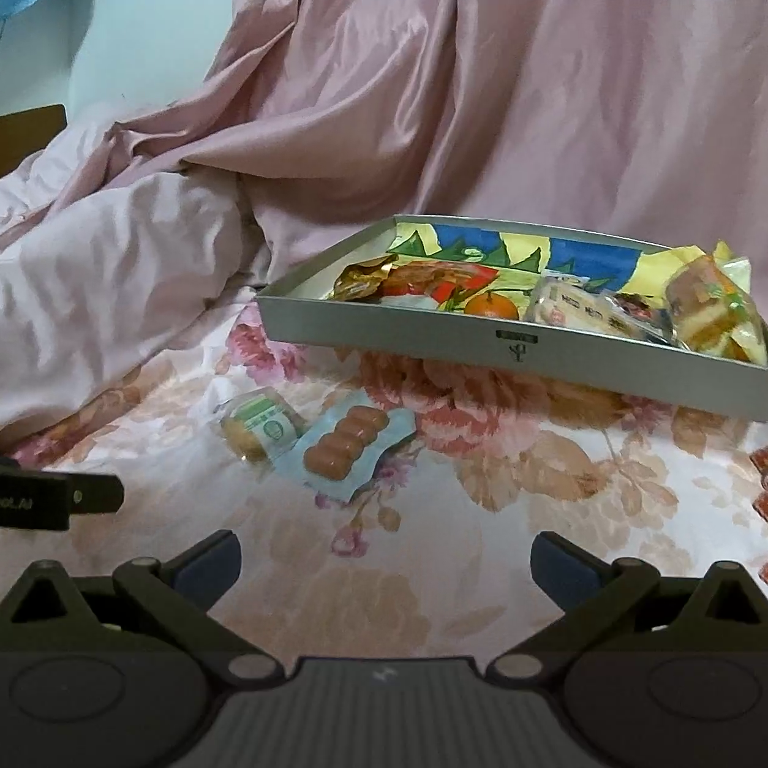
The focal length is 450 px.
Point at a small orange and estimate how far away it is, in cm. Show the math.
Position in the image: (490, 305)
Endpoints: (468, 301), (517, 308)
Apparent size = √((517 − 468)² + (308 − 301)²) = 49 px
Actual size ≈ 3.0 cm
Depth = focal length × actual size / apparent size = 450 × 3.0 / 49 = 27.6 cm
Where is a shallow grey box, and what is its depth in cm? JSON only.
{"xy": [667, 374], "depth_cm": 20.5}
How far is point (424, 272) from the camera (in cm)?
31.9
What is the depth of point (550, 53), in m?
0.414
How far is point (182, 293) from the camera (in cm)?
39.6
